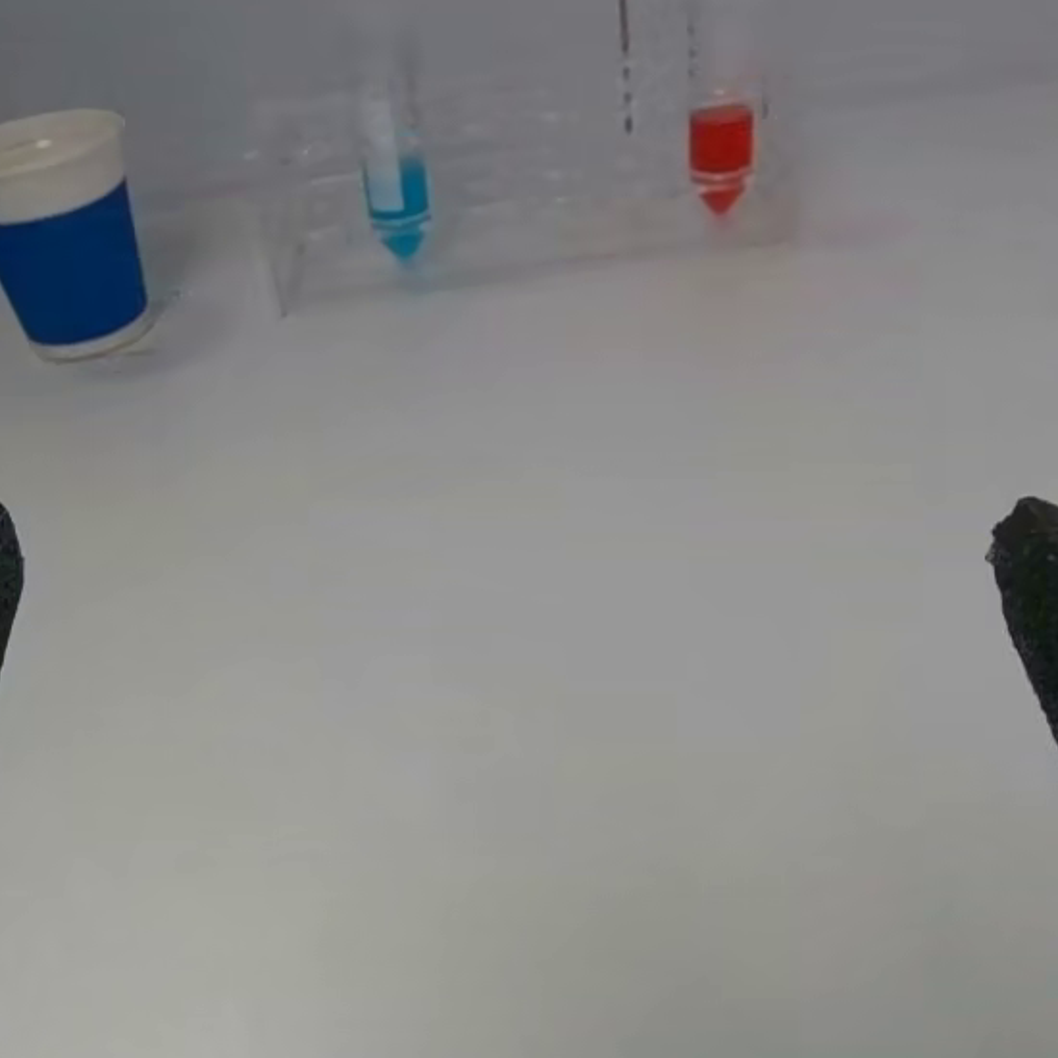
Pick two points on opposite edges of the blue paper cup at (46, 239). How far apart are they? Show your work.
Physical size ≈ 11.3 cm
Endpoints: (27, 119), (67, 360)
Size in the image = √((67 − 27)² + (360 − 119)²) = 244 px
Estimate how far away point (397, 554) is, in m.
0.411
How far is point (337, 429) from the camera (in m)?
0.480
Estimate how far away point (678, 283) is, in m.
0.529
